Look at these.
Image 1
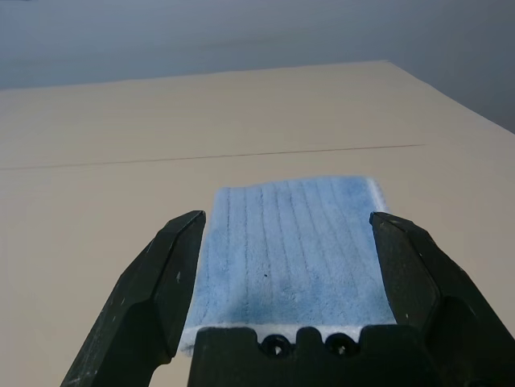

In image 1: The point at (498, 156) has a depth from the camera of 31.5 centimeters.
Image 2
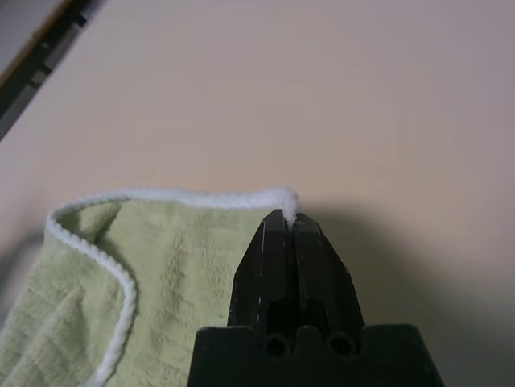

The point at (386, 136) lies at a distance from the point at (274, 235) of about 10.9 centimeters.
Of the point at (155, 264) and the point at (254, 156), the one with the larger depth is the point at (254, 156).
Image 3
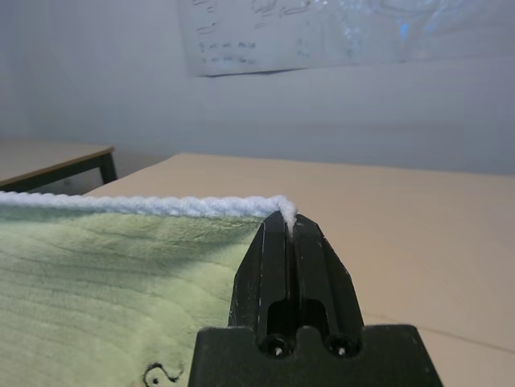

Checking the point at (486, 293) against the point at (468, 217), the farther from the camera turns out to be the point at (468, 217).
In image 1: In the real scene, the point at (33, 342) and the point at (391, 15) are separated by 86.0 centimeters, point to point.
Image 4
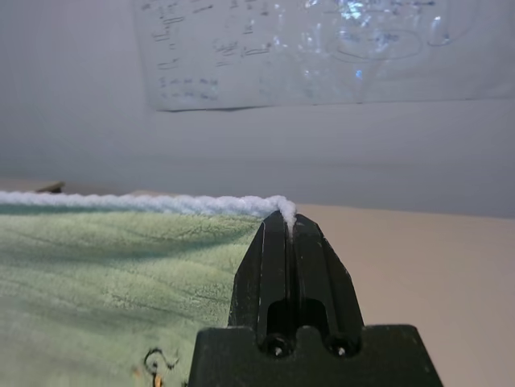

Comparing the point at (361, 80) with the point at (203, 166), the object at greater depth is the point at (203, 166).
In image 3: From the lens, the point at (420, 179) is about 79.6 centimeters away.
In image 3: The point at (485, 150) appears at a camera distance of 107.8 centimeters.
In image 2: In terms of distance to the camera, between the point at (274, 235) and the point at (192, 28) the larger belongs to the point at (192, 28).
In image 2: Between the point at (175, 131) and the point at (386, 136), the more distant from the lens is the point at (175, 131).
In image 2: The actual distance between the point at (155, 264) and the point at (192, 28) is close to 30.3 centimeters.
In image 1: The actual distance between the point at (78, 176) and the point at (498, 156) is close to 45.9 centimeters.
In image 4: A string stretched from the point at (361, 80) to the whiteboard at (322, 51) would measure 17.6 centimeters.
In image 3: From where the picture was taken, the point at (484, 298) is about 39.3 centimeters away.
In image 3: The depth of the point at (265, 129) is 141.3 centimeters.
